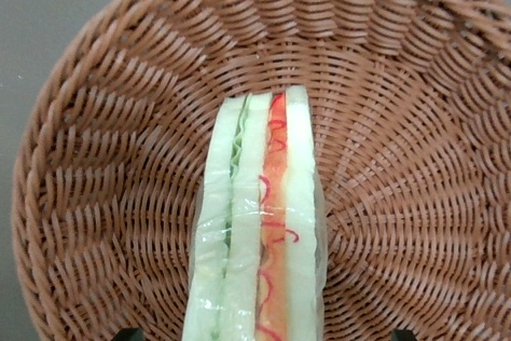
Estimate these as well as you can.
- Which side of the sandwich at pixel (259,261) is the reddish-brown wicker basket at pixel (460,198) on in the image, left or right?
= right
- Looking at the reddish-brown wicker basket at pixel (460,198), would the sandwich at pixel (259,261) have to come closer to the camera or go farther from it to end up there?
= farther
- For the reddish-brown wicker basket at pixel (460,198) to reach the sandwich at pixel (259,261), which vertical direction in the image does it need to move?
= down
